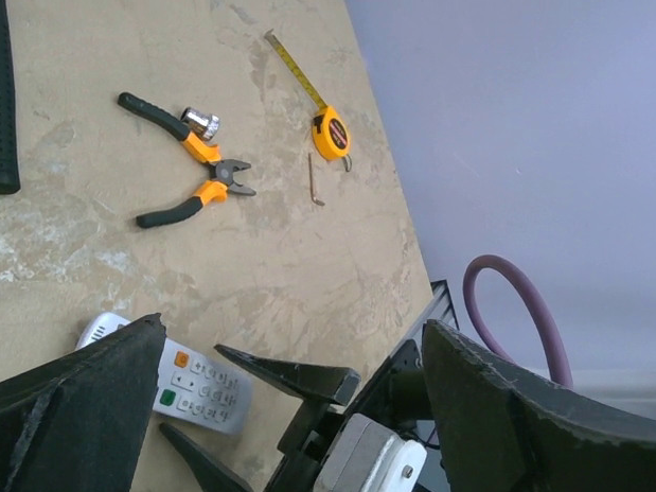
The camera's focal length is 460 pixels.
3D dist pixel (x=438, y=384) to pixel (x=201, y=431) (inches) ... 10.5
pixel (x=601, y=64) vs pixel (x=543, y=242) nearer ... pixel (x=601, y=64)
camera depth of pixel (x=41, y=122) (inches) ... 11.3
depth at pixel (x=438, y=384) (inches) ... 5.1
